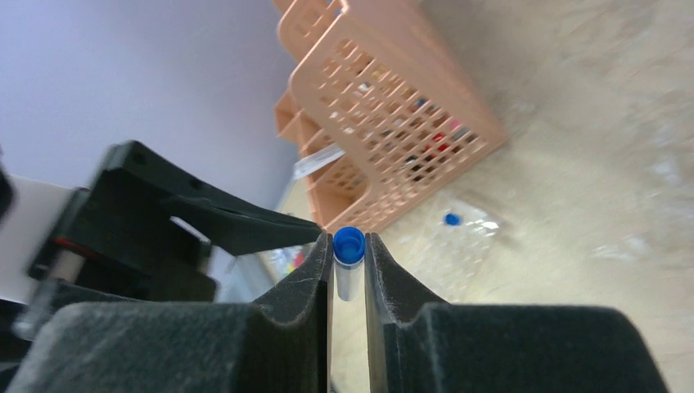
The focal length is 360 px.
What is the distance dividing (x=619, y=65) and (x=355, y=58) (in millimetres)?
287

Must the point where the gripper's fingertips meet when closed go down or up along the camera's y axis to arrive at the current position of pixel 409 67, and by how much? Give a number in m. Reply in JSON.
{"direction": "up", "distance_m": 0.133}

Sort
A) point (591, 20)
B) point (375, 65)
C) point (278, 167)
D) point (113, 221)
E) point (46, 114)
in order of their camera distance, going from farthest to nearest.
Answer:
point (278, 167)
point (46, 114)
point (591, 20)
point (375, 65)
point (113, 221)

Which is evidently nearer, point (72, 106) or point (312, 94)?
point (312, 94)

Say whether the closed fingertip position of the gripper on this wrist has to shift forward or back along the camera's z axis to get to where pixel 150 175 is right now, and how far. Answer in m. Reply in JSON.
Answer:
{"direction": "forward", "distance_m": 0.041}

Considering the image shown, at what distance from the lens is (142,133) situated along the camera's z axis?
620 mm

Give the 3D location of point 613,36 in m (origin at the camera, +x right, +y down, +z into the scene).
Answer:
(0.278, -0.177, 0.375)

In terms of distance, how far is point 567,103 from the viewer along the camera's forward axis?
15.48 inches

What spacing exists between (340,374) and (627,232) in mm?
420

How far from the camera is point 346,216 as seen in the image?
488 millimetres

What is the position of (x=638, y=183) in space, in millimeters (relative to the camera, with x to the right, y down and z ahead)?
(268, -18, 330)

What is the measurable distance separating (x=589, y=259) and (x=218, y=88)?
0.630 m

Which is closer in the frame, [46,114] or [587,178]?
[587,178]

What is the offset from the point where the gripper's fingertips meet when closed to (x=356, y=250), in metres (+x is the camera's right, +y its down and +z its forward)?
(0.003, 0.003, -0.015)

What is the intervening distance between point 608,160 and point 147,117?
67.5cm

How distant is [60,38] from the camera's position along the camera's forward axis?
50.6 centimetres

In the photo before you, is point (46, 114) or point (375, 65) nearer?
point (375, 65)

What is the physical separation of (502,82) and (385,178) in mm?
198

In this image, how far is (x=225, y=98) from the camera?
66.8 centimetres

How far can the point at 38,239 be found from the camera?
0.166 metres

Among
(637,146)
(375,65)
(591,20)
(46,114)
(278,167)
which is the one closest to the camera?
(375,65)

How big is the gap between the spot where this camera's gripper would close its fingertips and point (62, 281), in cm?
12.6

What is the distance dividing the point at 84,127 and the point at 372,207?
0.488 meters

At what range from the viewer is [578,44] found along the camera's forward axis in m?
0.399

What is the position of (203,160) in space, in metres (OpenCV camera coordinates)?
(-0.297, -0.082, 0.700)

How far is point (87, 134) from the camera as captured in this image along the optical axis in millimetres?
578

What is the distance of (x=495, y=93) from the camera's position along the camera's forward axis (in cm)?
46.2
